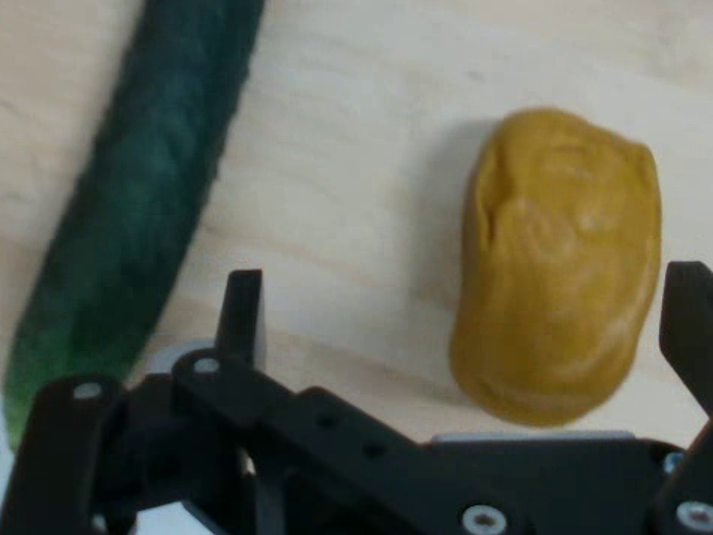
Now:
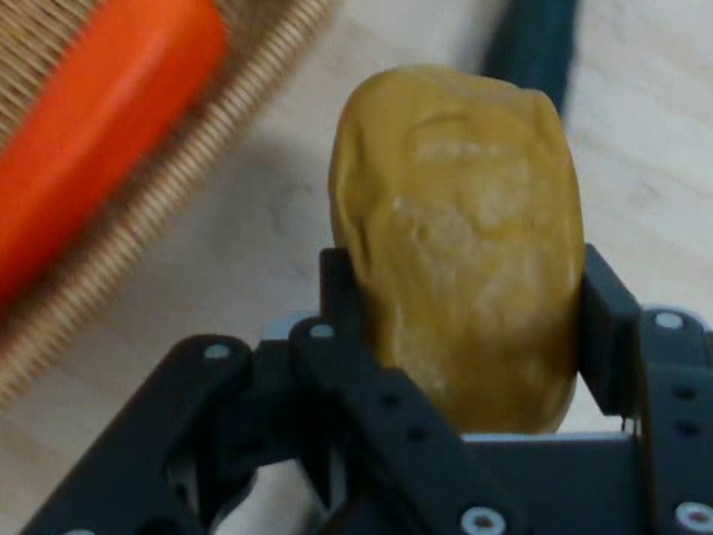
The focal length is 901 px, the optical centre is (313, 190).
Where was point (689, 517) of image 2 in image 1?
on the gripper
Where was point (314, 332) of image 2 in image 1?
on the gripper
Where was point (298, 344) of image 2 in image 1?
on the gripper
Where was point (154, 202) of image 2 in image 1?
out of view
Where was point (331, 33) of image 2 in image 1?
out of view
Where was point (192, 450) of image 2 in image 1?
on the gripper
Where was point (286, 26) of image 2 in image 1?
out of view
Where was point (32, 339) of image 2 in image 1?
out of view
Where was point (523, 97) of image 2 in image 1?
moved
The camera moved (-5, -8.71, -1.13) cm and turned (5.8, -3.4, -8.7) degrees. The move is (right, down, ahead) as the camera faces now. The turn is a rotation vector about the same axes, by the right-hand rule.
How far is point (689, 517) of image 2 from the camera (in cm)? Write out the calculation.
Match in image 1: it moves with the camera, so can't triangulate
Depth ≈ 9.4 cm
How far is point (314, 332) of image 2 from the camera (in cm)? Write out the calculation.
Match in image 1: it moves with the camera, so can't triangulate
Depth ≈ 14.5 cm
